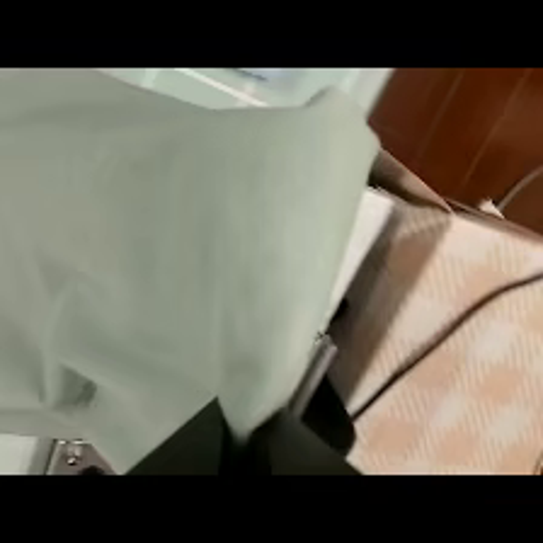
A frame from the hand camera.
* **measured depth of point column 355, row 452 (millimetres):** 456
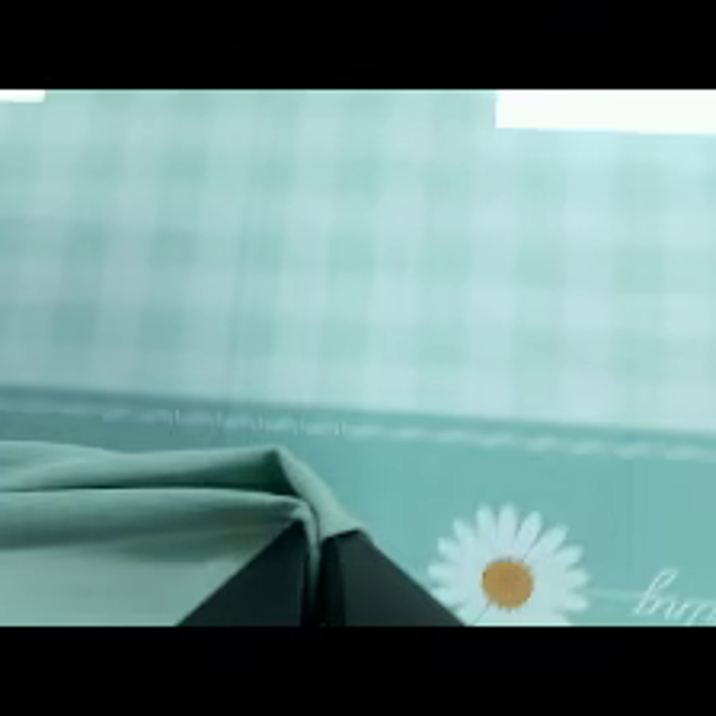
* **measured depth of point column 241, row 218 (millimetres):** 643
